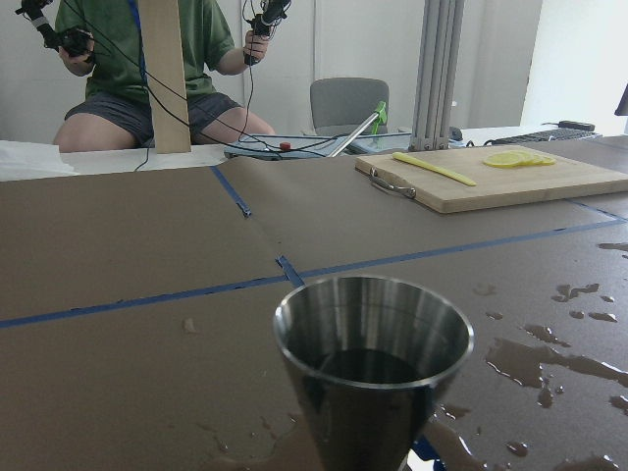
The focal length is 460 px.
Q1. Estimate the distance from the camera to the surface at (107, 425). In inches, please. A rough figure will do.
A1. 9 in

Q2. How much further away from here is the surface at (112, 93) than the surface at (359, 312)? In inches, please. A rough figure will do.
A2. 57 in

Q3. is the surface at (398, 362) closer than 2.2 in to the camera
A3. no

